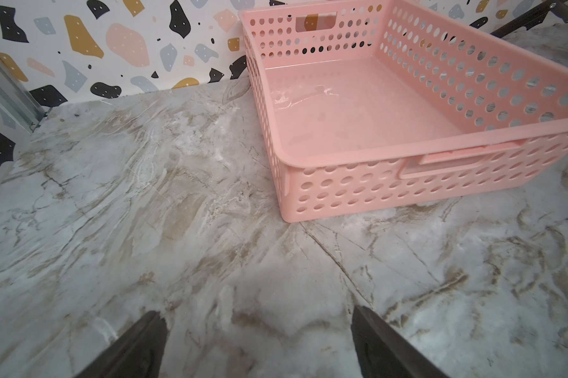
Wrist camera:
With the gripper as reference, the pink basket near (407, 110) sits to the right.
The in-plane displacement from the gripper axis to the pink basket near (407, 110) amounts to 20.0cm to the right and 5.6cm up.
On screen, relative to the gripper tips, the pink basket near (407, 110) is higher.
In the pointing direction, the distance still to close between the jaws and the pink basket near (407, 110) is 24.4cm.
